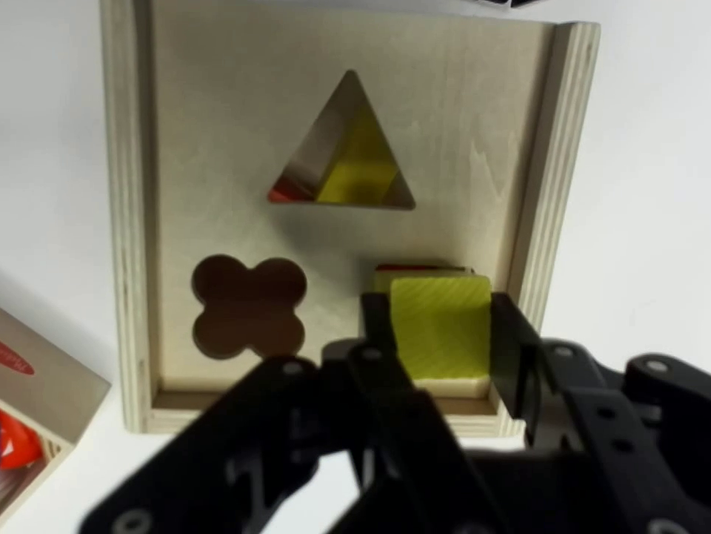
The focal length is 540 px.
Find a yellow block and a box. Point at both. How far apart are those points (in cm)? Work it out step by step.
Yellow block: at (440, 306), depth ≈ 16.2 cm
Box: at (227, 69), depth ≈ 16.1 cm
Difference in the image plane ≈ 9.5 cm
Depth difference = 16.2 − 16.1 = 0.1 cm
Total distance = √(difference in the image plane² + depth difference²) = √(9.5² + 0.1²) = 9.5 cm
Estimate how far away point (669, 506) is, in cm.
7.3
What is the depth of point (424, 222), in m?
0.182
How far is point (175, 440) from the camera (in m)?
0.097
